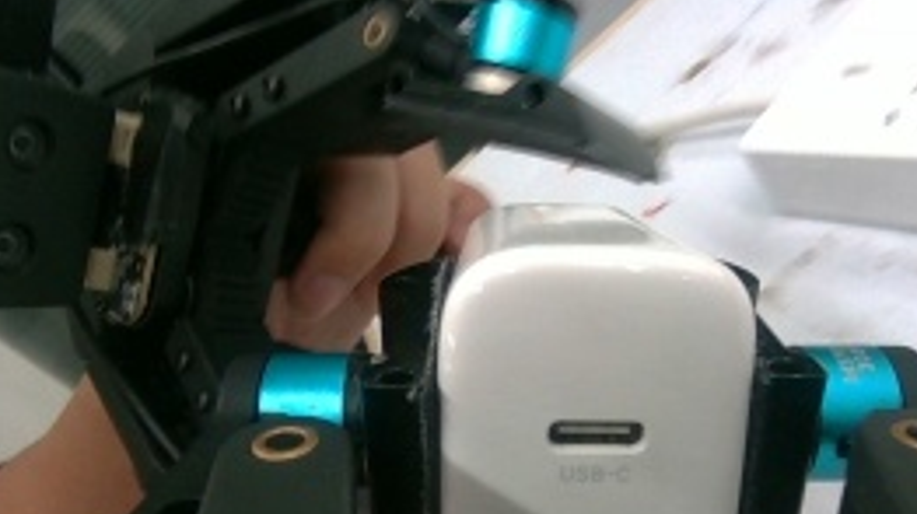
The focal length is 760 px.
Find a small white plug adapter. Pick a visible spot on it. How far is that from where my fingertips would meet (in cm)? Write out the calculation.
Where the fingertips would meet: at (559, 417), depth ≈ 11.2 cm
Small white plug adapter: at (596, 333), depth ≈ 8.0 cm
Forward = object depth − fingertip depth = 8.0 − 11.2 = -3.2 cm
Right of the fingertips ≈ 0.1 cm
Down from the fingertips ≈ -1.1 cm
Total distance = √(forward² + right² + down²) = √((-3.2)² + 0.1² + (-1.1)²) = 3.4 cm
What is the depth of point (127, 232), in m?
0.155
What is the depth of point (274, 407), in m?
0.089
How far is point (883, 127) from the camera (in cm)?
22.0
